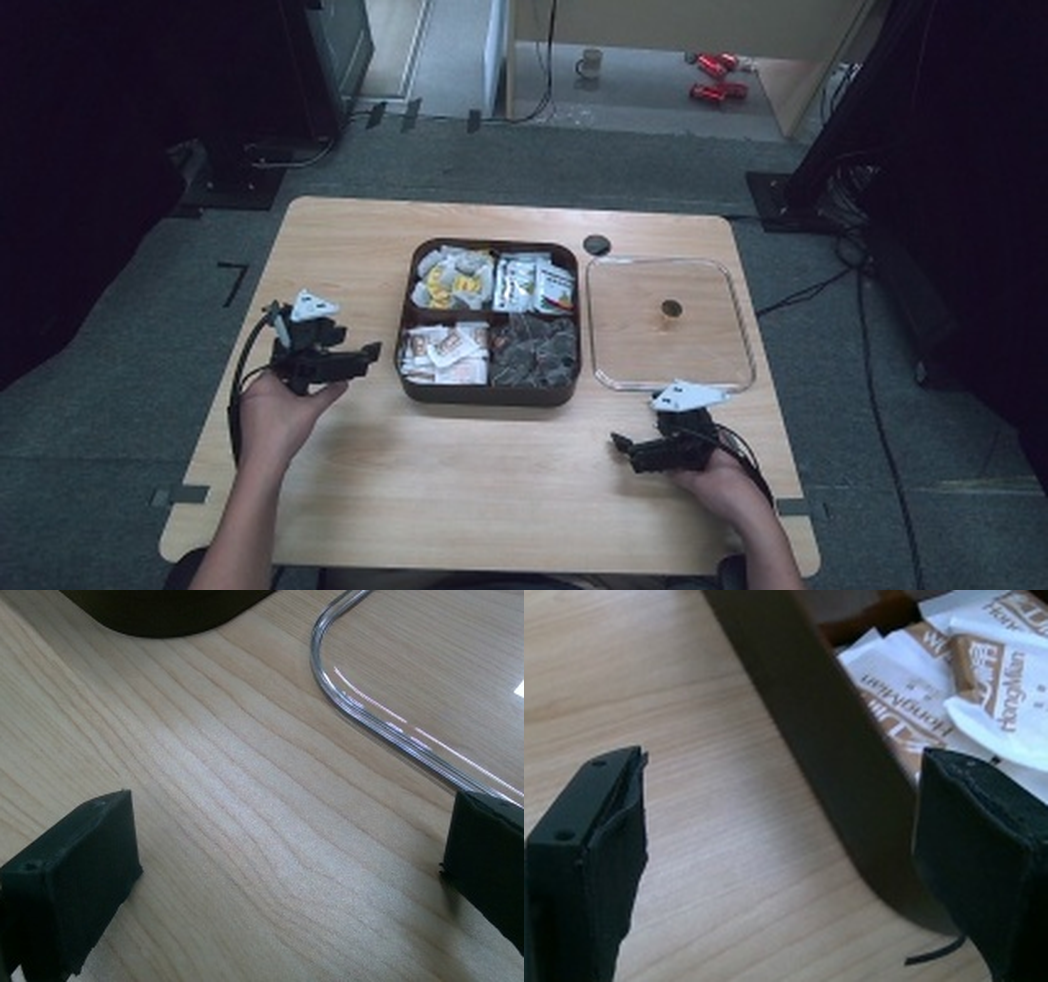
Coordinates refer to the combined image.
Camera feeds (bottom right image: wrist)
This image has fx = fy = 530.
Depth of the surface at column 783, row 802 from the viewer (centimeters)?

Roughly 19.7 cm.

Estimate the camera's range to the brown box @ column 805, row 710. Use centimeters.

Roughly 17.9 cm.

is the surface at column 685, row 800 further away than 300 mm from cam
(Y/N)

N

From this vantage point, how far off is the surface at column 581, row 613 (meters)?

Close to 0.219 m.

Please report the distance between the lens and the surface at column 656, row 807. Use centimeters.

That's 18.9 cm.

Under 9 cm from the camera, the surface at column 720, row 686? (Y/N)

N

